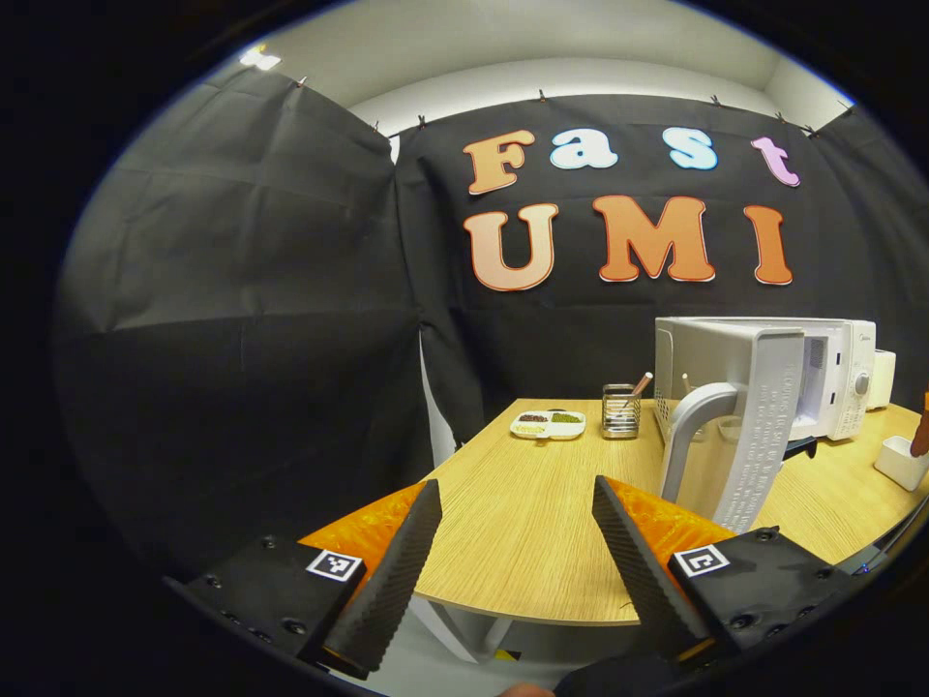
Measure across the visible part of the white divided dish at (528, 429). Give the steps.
Actual size ≈ 17.1 cm
Opposite edges: (510, 425), (585, 425)
Size in pixels = 585 - 510 = 75 px
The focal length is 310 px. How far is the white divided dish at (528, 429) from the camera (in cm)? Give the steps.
Distance = focal length × actual size / size in pixels = 310 × 17.1 / 75 = 70.7 cm
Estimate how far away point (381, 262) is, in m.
0.934
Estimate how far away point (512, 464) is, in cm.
50.5
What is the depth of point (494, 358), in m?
1.100
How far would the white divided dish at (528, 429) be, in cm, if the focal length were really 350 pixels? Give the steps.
Distance = focal length × actual size / size in pixels = 350 × 17.1 / 75 = 79.8 cm
